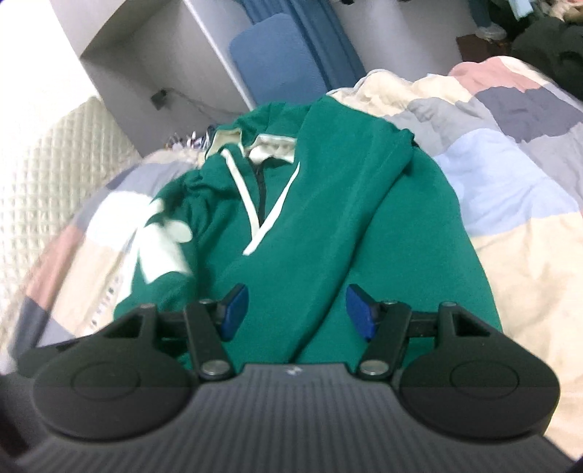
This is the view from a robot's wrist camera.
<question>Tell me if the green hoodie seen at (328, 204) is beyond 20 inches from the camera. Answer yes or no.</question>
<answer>no</answer>
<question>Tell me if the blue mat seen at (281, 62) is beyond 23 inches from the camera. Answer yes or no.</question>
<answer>yes</answer>
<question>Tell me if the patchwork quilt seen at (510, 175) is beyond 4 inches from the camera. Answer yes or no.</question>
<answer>yes</answer>
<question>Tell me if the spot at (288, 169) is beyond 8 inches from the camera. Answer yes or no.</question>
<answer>yes</answer>
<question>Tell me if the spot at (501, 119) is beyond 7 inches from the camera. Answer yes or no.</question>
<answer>yes</answer>
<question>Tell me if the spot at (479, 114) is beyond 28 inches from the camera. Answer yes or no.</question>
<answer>no</answer>
